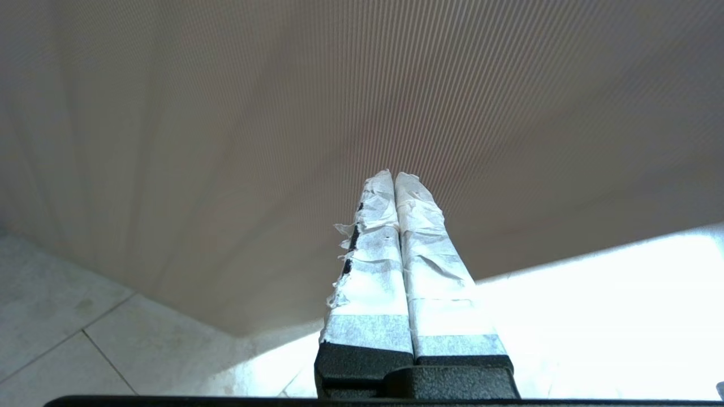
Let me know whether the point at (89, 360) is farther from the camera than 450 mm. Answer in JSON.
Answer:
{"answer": true}
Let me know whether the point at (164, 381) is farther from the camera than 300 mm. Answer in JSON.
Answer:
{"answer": true}
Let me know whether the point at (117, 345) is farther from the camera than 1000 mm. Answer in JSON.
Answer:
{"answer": false}
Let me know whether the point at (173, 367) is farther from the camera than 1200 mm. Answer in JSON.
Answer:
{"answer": false}
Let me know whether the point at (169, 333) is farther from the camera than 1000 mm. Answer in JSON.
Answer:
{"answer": false}
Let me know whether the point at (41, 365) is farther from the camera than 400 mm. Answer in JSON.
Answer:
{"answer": true}
